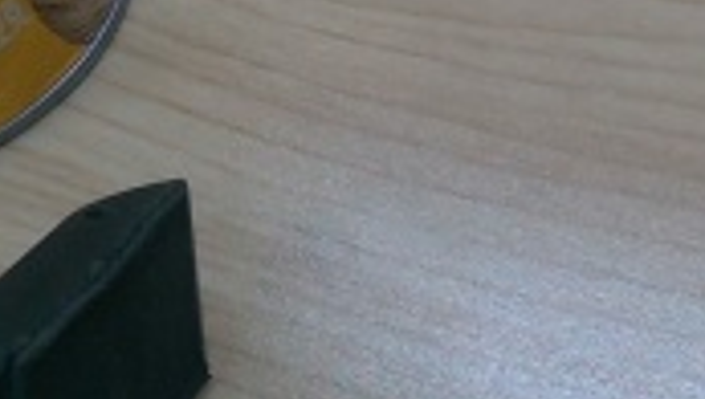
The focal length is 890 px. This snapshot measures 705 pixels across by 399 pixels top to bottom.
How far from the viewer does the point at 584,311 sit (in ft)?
0.339

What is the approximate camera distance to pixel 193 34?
129 millimetres

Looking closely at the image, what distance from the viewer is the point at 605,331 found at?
0.102 meters

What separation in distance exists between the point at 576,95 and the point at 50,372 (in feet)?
0.254

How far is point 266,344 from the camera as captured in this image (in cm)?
10.7

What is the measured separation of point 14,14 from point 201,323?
4.5 cm

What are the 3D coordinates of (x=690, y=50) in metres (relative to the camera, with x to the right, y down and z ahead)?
(0.047, -0.021, 0.118)

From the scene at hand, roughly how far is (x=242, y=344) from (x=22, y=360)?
0.152 feet

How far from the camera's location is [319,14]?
0.422 ft

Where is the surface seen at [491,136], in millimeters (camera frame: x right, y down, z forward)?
(19, -8, 116)

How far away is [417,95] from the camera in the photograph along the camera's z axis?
0.120 m

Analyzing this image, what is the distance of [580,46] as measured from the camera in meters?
0.121

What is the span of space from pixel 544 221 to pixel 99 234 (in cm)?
5.4

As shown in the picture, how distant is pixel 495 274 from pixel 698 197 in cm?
2.8

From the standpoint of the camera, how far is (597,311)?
103 mm

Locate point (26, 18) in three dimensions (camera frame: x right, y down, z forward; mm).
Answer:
(-39, -22, 115)

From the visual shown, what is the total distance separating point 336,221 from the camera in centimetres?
11.3

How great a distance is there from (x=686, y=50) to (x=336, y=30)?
49 millimetres
